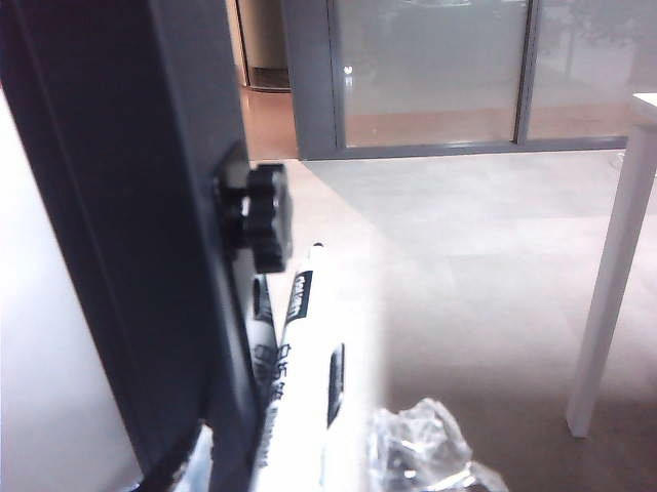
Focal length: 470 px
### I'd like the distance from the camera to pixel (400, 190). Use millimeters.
The depth is 2363 mm.

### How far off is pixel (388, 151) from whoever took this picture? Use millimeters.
Looks like 2744 mm.

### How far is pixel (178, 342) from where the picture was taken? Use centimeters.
Estimated at 9 cm.

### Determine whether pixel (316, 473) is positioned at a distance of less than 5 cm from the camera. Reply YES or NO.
NO.

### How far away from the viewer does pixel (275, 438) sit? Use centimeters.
Depth: 10 cm.

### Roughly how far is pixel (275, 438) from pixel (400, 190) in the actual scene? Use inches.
Just about 91 in.

